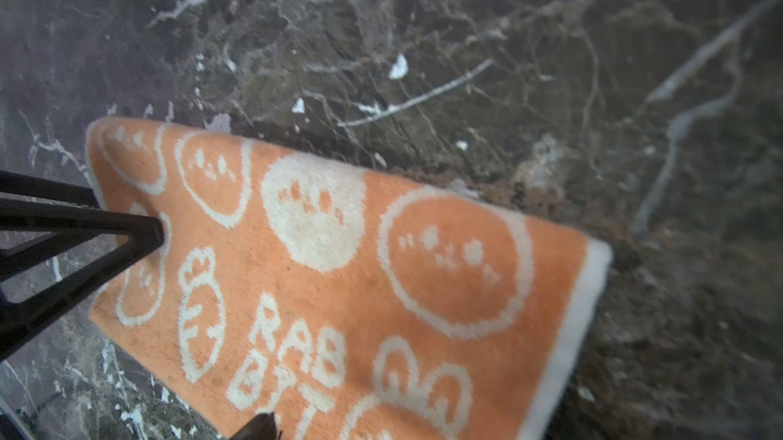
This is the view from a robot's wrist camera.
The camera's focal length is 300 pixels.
The remaining forward travel before the fingers are even with the orange bunny towel at pixel [369, 305] is 0.031m.
Compared with the jaws, the orange bunny towel at pixel [369, 305] is off to the left.
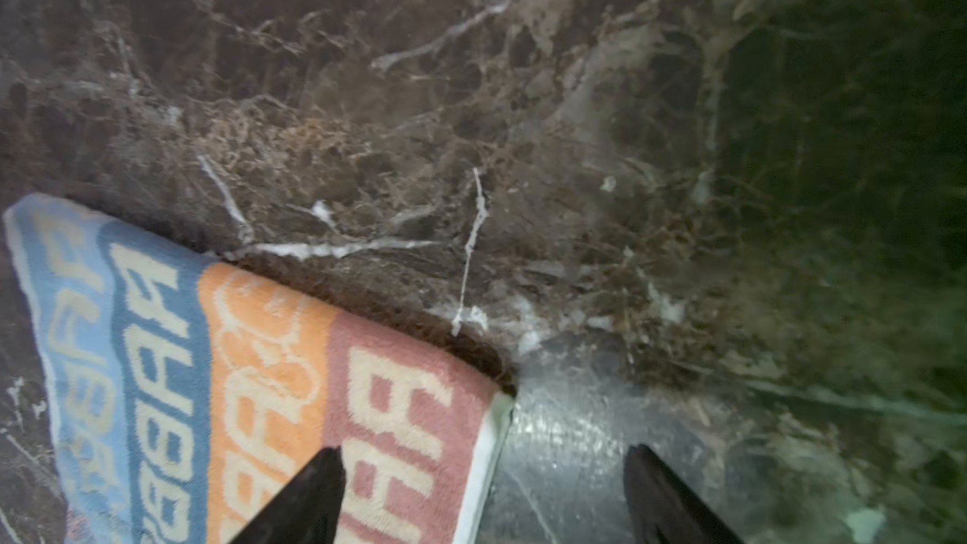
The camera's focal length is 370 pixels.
The remaining forward travel before the fingers are even with the towel at pixel [210, 374] is 0.065m.
Compared with the jaws, the towel at pixel [210, 374] is off to the left.
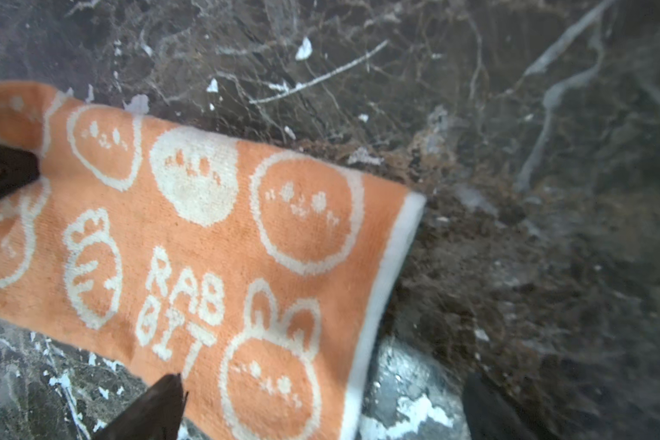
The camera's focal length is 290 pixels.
The remaining forward travel before the fingers are even with the orange bunny towel at pixel [205, 255] is 0.057m.
Compared with the jaws, the orange bunny towel at pixel [205, 255] is off to the left.
